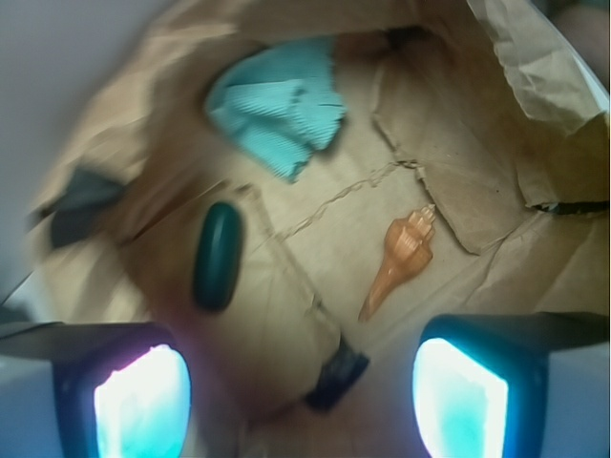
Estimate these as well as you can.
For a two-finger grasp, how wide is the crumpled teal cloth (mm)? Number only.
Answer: 87
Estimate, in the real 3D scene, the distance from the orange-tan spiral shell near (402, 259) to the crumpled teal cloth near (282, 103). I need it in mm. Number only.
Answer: 120
